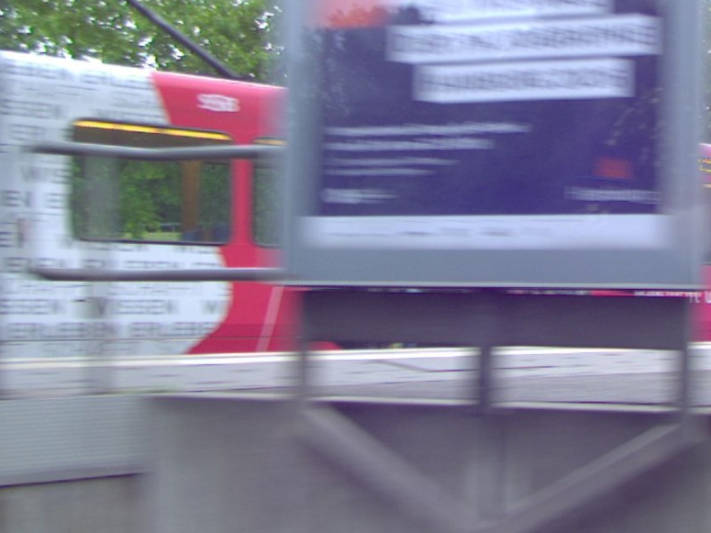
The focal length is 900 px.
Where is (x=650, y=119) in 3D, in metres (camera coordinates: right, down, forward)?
(0.88, -0.42, 2.60)

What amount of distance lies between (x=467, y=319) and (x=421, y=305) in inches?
6.0

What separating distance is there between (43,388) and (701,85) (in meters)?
2.52

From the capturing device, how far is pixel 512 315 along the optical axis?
2769 millimetres

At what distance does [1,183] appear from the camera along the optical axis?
3.52m

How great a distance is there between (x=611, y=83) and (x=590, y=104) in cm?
9

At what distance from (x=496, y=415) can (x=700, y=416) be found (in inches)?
26.3

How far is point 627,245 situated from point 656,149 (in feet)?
0.95

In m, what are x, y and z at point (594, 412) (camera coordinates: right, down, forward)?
(0.77, 0.45, 2.83)

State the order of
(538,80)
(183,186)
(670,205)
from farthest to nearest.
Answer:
(183,186) > (538,80) > (670,205)

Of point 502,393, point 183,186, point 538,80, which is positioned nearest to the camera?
point 538,80

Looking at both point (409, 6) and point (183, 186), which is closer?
point (409, 6)

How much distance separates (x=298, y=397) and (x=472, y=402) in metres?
0.60

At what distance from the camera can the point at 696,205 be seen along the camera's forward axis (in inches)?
98.2

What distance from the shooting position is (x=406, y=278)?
2.80m

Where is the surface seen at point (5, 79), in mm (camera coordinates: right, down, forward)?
(-1171, -615, 3413)

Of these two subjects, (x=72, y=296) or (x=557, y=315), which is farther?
(x=72, y=296)

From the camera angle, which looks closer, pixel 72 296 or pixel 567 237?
pixel 567 237

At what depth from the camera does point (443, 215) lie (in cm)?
282

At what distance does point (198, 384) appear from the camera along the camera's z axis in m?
3.58

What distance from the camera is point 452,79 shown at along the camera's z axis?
2829 millimetres

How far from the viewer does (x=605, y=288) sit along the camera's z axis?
8.75 ft

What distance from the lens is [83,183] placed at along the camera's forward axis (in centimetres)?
363
